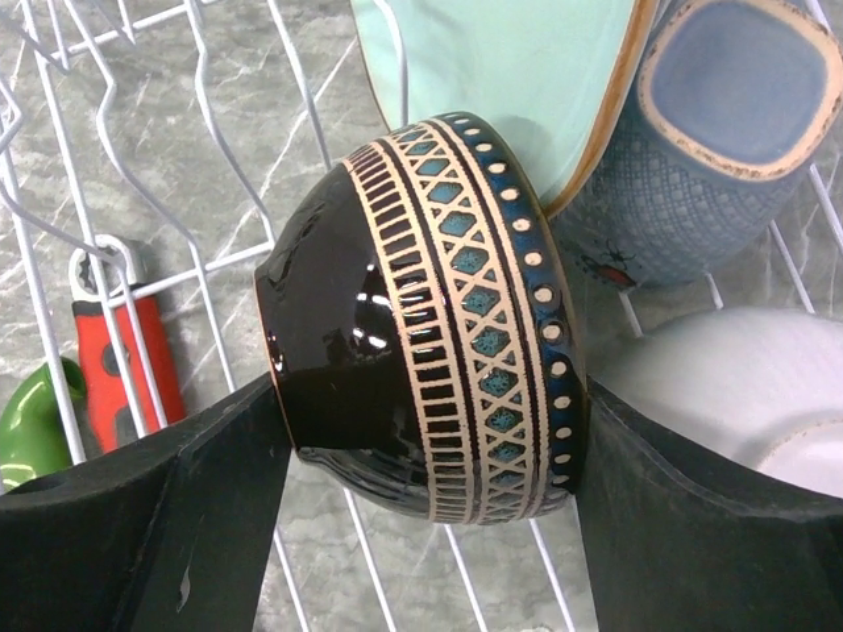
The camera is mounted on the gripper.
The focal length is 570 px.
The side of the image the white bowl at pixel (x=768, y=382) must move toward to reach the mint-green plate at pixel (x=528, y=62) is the left.
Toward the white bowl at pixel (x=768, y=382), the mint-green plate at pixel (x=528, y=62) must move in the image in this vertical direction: down.
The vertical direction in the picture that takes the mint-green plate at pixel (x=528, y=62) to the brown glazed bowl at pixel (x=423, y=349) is down.
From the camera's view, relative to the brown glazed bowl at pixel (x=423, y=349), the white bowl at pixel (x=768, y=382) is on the right.
